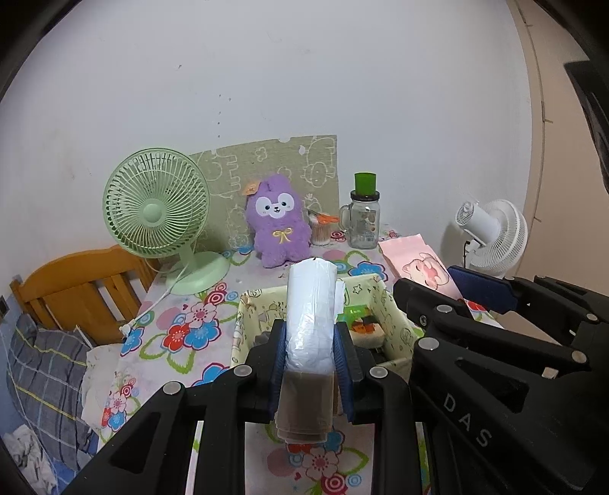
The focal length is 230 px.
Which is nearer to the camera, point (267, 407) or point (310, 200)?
point (267, 407)

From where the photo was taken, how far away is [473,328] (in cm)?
6.8

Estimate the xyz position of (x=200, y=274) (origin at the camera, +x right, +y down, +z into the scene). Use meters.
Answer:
(-0.249, 0.019, 0.508)

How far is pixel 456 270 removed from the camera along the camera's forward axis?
13.1 cm

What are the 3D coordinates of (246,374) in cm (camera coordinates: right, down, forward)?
(-2.1, 3.8, 7.3)

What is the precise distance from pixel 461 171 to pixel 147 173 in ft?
3.085

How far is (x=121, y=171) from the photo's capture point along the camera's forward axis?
0.283 metres

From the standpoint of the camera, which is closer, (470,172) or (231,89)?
(231,89)

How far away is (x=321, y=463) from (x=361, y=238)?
1.581 ft

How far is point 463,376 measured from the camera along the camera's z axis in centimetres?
4.9

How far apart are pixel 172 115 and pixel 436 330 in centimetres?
65.3

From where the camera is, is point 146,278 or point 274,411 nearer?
point 274,411

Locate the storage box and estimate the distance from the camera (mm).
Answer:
(400, 328), 248 mm

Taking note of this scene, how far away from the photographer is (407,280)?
12.2cm

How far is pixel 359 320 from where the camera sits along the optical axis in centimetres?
30.2

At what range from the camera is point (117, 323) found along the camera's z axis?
2.119 feet

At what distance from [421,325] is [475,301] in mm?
55

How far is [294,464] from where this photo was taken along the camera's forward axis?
0.631ft
